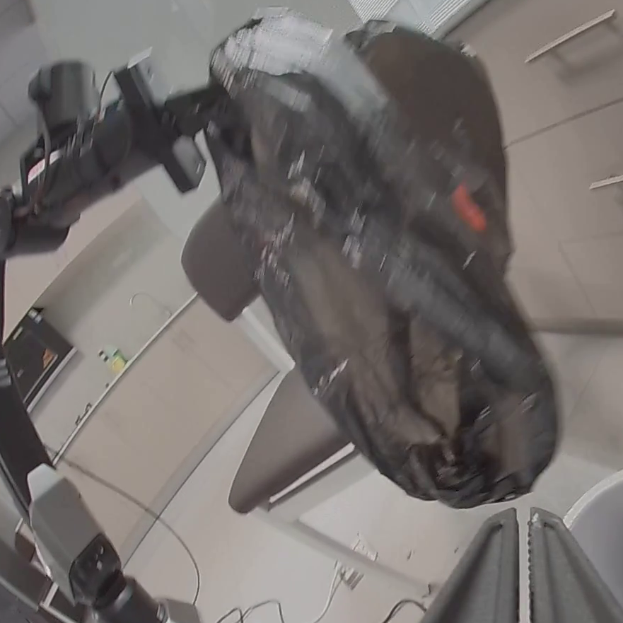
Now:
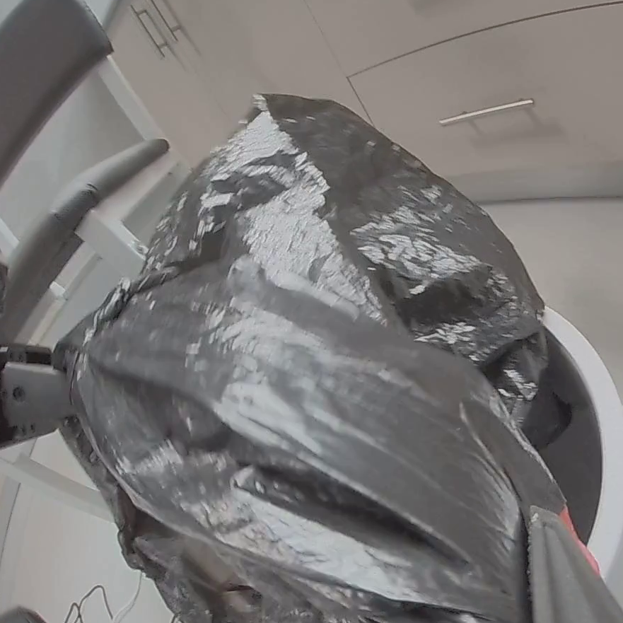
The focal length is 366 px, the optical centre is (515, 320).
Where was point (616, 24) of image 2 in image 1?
out of view
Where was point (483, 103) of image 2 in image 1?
out of view
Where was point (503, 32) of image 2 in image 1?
out of view
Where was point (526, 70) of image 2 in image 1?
out of view
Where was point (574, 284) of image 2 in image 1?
out of view
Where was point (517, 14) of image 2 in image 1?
out of view
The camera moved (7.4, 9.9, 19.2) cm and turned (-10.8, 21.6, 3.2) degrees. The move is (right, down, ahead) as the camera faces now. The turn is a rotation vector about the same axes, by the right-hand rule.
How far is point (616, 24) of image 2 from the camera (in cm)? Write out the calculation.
Same point in image 1: out of view, so can't triangulate
Depth ~ 35.2 cm
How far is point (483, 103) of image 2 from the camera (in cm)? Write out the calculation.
Same point in image 1: out of view, so can't triangulate
Depth ~ 49.3 cm
